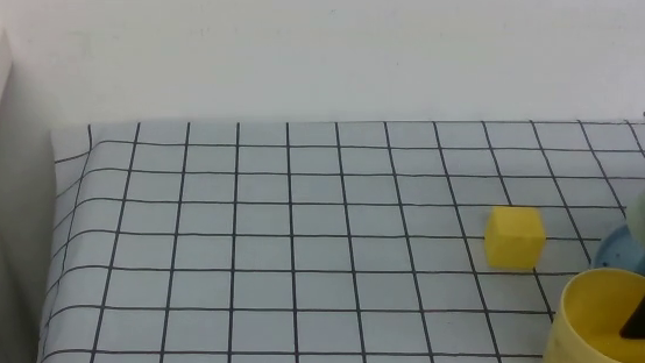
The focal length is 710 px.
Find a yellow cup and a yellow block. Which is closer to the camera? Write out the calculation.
Yellow cup: pixel (587, 355), depth ≈ 45.9 cm
Yellow block: pixel (514, 234), depth ≈ 57.4 cm
Depths: 45.9 < 57.4
Closer: yellow cup
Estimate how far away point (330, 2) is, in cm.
64.8
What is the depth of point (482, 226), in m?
0.636
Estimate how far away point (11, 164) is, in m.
0.768
